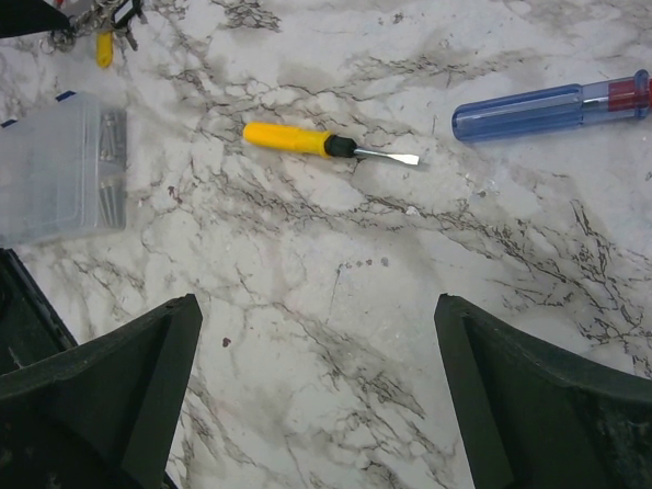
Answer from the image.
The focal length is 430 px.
Which of the surface at x=368, y=204 or the surface at x=570, y=220 is the shorter distance from the camera?
Answer: The surface at x=570, y=220.
Please report the distance between the lens and the surface at x=610, y=247.
Answer: 8.7 inches.
Please determine how far apart the surface at x=368, y=204 and the surface at x=52, y=252 are.
Answer: 16.1 inches.
